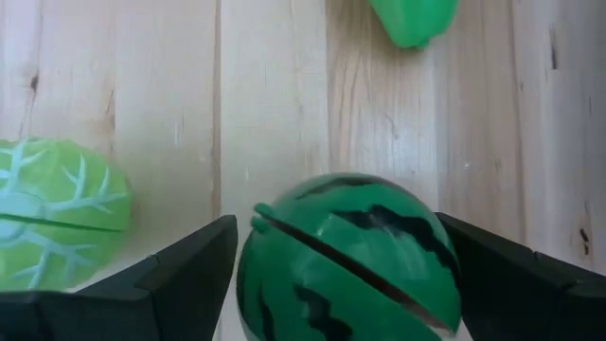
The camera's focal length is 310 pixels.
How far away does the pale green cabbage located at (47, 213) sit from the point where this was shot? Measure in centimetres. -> 8.2 cm
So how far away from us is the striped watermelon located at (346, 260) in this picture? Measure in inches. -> 2.5 in
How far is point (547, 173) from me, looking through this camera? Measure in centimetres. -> 12.0 cm
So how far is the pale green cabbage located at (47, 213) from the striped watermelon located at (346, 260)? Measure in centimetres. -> 8.0 cm
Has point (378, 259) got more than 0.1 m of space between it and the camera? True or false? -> false
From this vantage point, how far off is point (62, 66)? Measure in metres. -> 0.124 m
